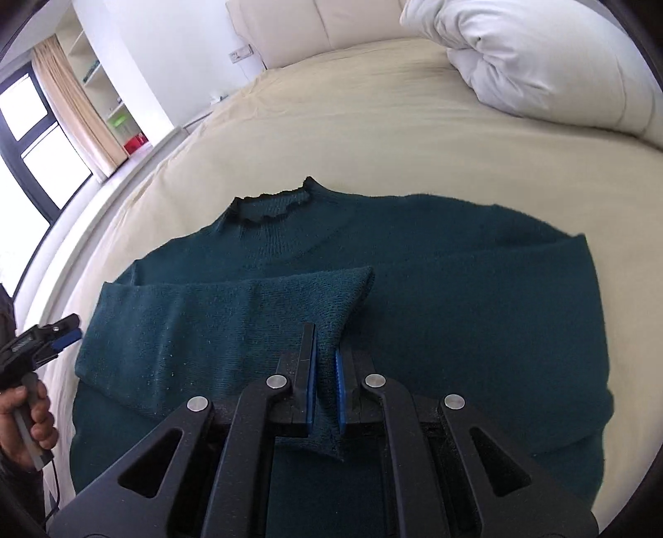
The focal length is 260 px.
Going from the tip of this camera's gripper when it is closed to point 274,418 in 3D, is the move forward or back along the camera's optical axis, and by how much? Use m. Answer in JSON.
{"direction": "back", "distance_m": 0.063}

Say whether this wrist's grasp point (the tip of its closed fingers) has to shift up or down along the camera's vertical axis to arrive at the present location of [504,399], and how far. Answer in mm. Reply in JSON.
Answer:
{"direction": "down", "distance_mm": 30}

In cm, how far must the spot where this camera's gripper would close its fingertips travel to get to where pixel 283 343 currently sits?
3.9

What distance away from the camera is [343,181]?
0.755 feet

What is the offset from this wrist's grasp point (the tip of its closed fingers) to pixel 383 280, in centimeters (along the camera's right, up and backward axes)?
(3.6, 2.8, -3.0)

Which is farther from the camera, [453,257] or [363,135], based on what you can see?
[363,135]

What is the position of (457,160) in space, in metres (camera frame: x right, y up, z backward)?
(0.124, 0.100, -0.202)

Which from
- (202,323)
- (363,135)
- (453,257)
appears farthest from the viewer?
(363,135)

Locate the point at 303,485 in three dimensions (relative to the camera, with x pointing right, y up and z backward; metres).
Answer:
(-0.011, -0.120, -0.103)

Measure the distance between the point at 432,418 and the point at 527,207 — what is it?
0.179 meters

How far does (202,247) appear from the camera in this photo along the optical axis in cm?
24.0

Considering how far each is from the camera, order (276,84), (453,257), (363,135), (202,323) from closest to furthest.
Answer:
1. (453,257)
2. (202,323)
3. (363,135)
4. (276,84)

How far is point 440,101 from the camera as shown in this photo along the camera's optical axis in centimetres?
30.4

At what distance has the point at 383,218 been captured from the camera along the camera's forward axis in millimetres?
189

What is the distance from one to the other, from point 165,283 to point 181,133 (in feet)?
5.766

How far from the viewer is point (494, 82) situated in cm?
24.7

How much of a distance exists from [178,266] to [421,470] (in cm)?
26.5

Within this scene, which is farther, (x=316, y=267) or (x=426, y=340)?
(x=316, y=267)

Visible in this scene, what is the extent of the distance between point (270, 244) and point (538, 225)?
21.3 cm

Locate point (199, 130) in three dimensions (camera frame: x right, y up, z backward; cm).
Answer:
(-37.1, 40.9, -62.6)

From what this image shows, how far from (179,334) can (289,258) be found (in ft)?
0.381

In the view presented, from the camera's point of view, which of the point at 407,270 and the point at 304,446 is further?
the point at 407,270

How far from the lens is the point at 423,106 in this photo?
0.297 m

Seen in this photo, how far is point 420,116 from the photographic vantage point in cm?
27.8

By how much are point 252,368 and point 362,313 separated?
0.078 metres

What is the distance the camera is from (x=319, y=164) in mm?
261

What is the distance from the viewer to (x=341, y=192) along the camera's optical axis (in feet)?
0.719
